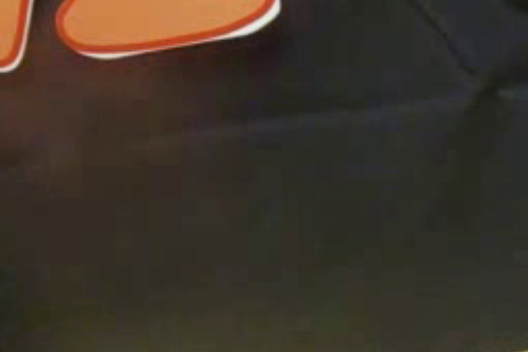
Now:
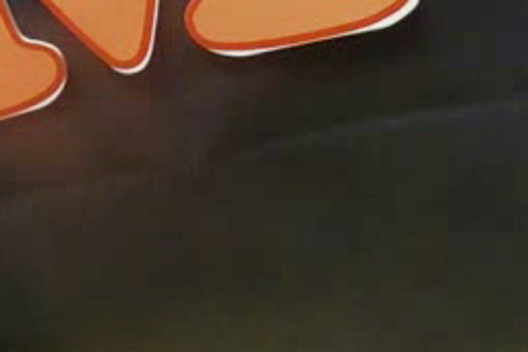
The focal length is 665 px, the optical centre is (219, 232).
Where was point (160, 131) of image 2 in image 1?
[33, 128]
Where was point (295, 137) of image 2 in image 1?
[157, 139]
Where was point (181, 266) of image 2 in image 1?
[49, 261]
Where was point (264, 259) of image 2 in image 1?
[128, 258]
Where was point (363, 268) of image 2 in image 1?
[225, 269]
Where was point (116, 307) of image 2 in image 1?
out of view
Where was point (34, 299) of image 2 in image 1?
out of view
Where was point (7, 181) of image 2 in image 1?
out of view
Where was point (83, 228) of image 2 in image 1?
out of view
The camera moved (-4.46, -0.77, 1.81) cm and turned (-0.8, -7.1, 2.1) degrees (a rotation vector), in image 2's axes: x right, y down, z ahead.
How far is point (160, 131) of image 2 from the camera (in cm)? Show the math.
Same point in image 1: (33, 128)
Lens distortion: too large to triangulate
Estimated depth ≈ 50.5 cm
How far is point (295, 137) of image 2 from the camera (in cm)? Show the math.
Same point in image 1: (157, 139)
Lens distortion: too large to triangulate
Estimated depth ≈ 49.3 cm
